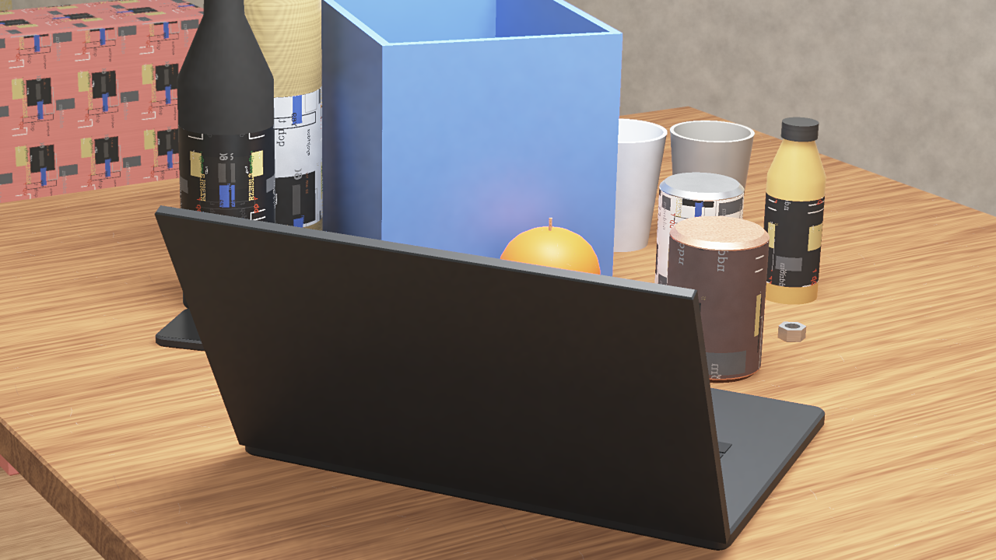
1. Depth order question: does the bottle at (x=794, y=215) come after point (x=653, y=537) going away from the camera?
Yes.
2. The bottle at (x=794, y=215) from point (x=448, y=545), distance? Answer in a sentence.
A string stretched from the bottle at (x=794, y=215) to point (x=448, y=545) would measure 1.8 feet.
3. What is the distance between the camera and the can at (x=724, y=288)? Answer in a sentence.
The can at (x=724, y=288) sits 5.1 feet from the camera.
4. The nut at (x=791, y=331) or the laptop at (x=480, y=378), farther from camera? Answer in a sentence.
Ranking the nut at (x=791, y=331) and the laptop at (x=480, y=378) by depth, the farther comes out as the nut.
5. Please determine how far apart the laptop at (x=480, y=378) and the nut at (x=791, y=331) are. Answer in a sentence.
The distance from the laptop at (x=480, y=378) to the nut at (x=791, y=331) is 1.5 feet.
